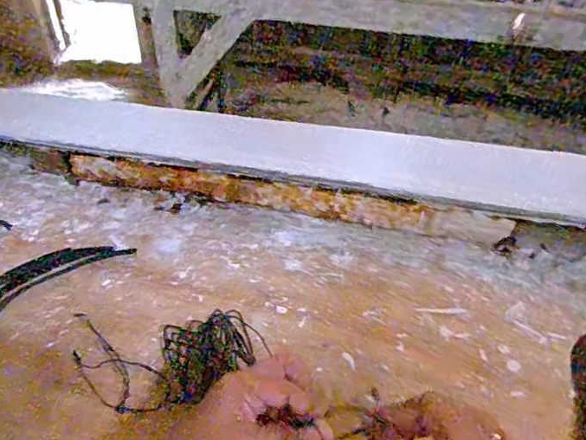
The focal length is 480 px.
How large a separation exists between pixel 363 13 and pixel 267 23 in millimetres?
301

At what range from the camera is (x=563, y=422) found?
43.2 cm

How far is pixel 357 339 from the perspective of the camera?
0.486m

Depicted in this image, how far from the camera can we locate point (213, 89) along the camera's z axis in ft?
5.327

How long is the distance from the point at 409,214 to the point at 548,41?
101.5cm

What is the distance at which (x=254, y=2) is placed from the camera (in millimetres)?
1543

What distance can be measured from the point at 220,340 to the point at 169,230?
19.0 cm

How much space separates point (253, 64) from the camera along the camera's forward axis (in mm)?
1629

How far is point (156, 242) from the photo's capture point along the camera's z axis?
1.893 feet

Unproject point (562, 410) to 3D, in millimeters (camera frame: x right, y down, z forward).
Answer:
(232, 167, 441)

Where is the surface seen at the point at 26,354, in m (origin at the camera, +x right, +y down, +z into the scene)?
(-0.254, 0.128, 0.421)

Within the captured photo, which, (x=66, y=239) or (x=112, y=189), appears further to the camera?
(x=112, y=189)

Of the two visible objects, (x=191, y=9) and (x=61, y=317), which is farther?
(x=191, y=9)

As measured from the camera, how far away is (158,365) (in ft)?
1.425

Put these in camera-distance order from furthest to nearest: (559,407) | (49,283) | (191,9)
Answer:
(191,9) > (49,283) > (559,407)

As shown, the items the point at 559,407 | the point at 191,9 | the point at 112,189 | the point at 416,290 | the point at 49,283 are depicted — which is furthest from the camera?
the point at 191,9

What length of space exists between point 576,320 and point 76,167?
0.612 metres

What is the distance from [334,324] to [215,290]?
133mm

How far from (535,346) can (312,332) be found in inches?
8.50

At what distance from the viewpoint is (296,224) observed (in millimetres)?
612

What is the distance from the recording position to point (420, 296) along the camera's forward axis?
54.2cm

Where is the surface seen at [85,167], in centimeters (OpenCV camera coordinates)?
(-27.9, -7.1, 62.6)
